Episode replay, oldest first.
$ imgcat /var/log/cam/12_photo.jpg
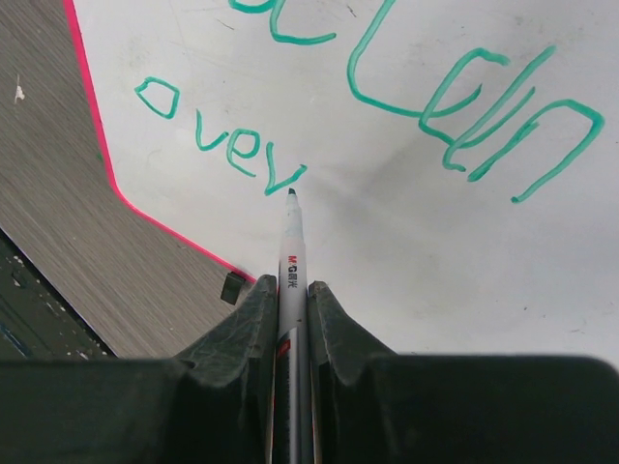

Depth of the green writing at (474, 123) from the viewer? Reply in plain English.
The camera sees the green writing at (474, 123) at a depth of 14.8 cm.
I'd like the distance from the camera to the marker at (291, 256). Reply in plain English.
From the lens, the marker at (291, 256) is about 15.1 cm away.
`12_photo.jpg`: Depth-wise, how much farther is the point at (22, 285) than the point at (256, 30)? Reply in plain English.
The distance from the camera to the point at (22, 285) exceeds that to the point at (256, 30) by 20.7 cm.
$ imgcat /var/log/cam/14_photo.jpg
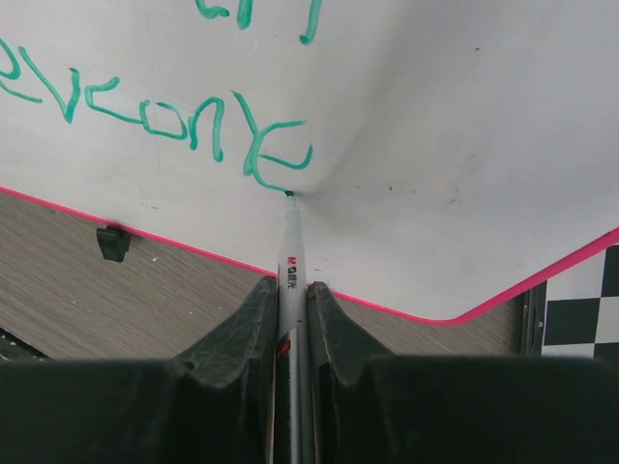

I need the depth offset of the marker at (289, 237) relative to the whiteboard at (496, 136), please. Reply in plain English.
Compared with the whiteboard at (496, 136), the marker at (289, 237) is farther from the lens by 3.0 cm.
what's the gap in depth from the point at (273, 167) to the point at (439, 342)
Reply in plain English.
From the viewpoint, the point at (439, 342) is farther than the point at (273, 167) by approximately 14.8 cm.
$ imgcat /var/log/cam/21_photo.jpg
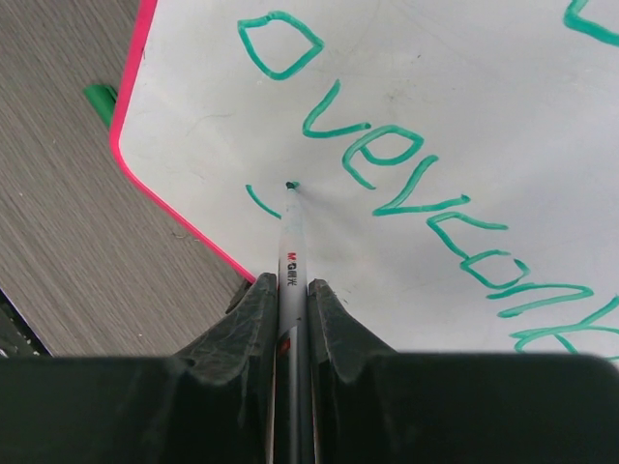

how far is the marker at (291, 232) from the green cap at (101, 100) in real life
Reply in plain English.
The 3D distance between the green cap at (101, 100) and the marker at (291, 232) comes to 16.2 cm.
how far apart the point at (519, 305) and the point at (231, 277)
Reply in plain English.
Going straight from the point at (519, 305) to the point at (231, 277) covers 17.3 cm.
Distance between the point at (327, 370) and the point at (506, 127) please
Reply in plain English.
A straight line from the point at (327, 370) to the point at (506, 127) would be 9.9 cm long.
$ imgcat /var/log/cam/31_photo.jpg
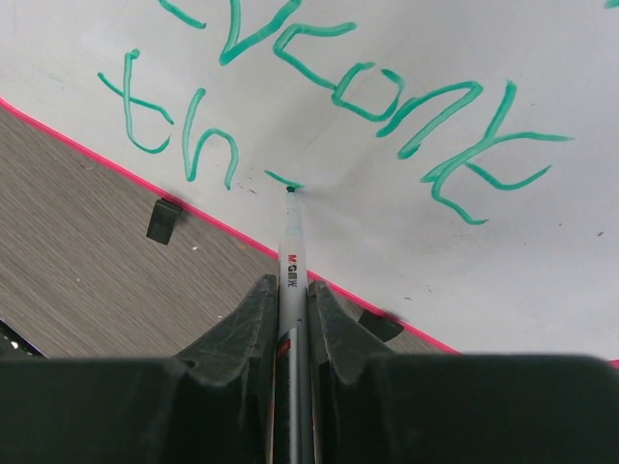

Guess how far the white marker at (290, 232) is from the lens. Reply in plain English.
The distance between the lens and the white marker at (290, 232) is 16.3 cm.
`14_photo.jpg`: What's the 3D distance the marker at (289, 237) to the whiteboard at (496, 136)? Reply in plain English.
In the real scene, the marker at (289, 237) and the whiteboard at (496, 136) are separated by 7.8 cm, point to point.
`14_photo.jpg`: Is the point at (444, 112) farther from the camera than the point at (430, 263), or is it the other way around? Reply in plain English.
Between the point at (444, 112) and the point at (430, 263), the object deeper in the scene is the point at (430, 263).
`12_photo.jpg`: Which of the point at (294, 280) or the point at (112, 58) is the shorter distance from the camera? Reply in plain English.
Between the point at (294, 280) and the point at (112, 58), the one that comes first in depth is the point at (294, 280).
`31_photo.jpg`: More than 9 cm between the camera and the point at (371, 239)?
Yes
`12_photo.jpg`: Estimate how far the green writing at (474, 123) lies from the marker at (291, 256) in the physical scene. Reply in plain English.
distance from the marker at (291, 256) to the green writing at (474, 123) is roughly 8.0 cm
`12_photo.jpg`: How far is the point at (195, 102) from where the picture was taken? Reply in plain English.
The point at (195, 102) has a depth from the camera of 20.5 cm.
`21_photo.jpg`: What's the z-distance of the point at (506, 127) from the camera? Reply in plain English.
The camera depth at the point at (506, 127) is 12.8 cm.
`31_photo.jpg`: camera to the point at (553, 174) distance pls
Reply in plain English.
The z-distance from the camera to the point at (553, 174) is 13.4 cm.
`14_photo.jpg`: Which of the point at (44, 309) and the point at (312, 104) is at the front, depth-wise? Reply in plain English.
Of the point at (312, 104) and the point at (44, 309), the one nearer the lens is the point at (312, 104).
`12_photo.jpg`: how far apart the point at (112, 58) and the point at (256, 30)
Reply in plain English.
From the point at (112, 58) to the point at (256, 30) it is 9.4 cm.
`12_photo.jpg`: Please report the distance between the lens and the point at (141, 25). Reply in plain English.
Relative to the camera, the point at (141, 25) sits at a depth of 18.6 cm.
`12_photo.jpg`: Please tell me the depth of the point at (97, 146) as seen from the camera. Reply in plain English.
The depth of the point at (97, 146) is 34.5 cm.
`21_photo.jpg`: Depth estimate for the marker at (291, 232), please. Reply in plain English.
The picture puts the marker at (291, 232) at a depth of 16.2 cm.
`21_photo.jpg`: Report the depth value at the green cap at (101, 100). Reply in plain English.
The estimated depth of the green cap at (101, 100) from the camera is 24.4 cm.
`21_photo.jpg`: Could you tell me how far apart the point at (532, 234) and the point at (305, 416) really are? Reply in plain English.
Straight-line distance, the point at (532, 234) to the point at (305, 416): 10.3 cm.
